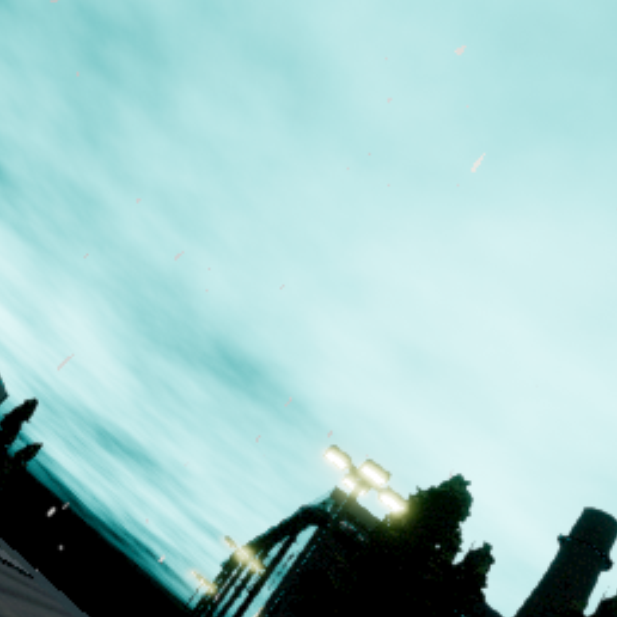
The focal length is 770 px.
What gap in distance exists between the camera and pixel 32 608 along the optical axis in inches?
2095

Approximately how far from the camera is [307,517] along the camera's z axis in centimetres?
4350

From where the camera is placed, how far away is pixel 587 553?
2114 inches

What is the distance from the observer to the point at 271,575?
5130 centimetres

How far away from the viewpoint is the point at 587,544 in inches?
2122

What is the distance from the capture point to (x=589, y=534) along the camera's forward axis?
179 ft
